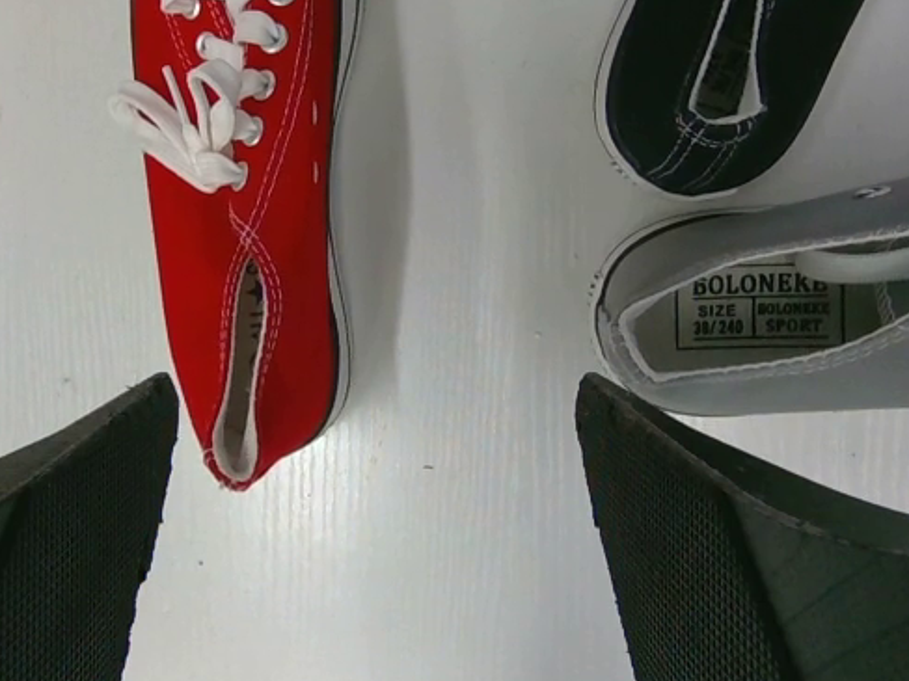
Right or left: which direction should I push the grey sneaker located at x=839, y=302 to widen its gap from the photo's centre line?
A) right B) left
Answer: A) right
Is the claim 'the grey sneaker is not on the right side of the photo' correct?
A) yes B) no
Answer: B) no
